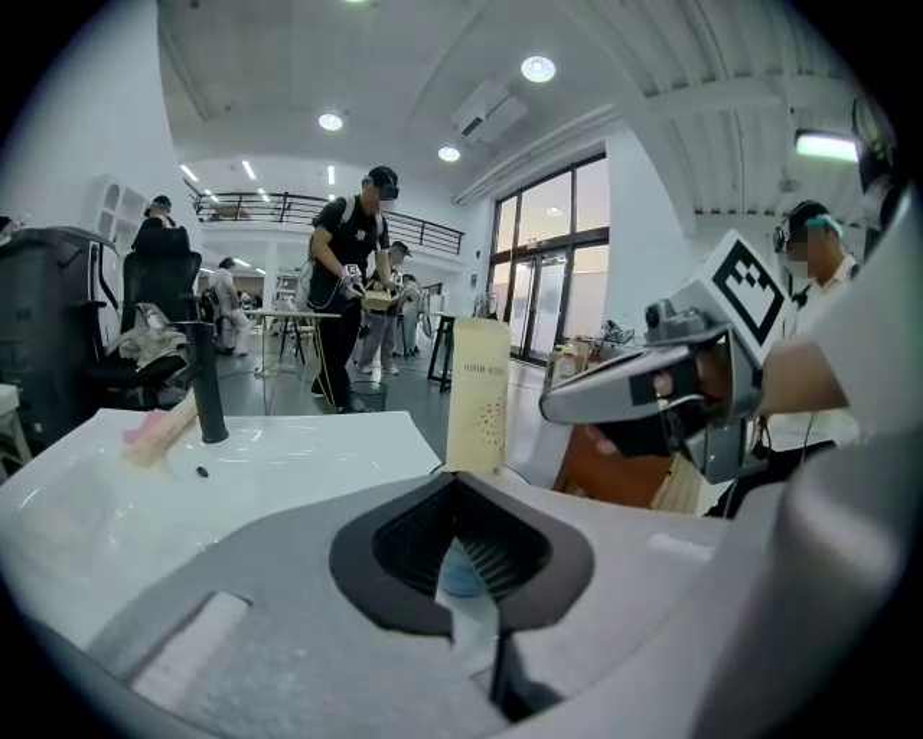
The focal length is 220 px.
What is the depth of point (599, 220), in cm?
311.9
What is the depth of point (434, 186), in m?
5.251
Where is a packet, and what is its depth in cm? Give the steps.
Location: (476, 394)
Edges: (451, 394), (506, 397)
Apparent span = √((506 − 451)² + (397 − 394)²) = 55 px
Actual span ≈ 4.3 cm
Depth = focal length × actual span ÷ apparent span = 220 × 4.3 ÷ 55 = 17.2 cm
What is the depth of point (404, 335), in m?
3.347
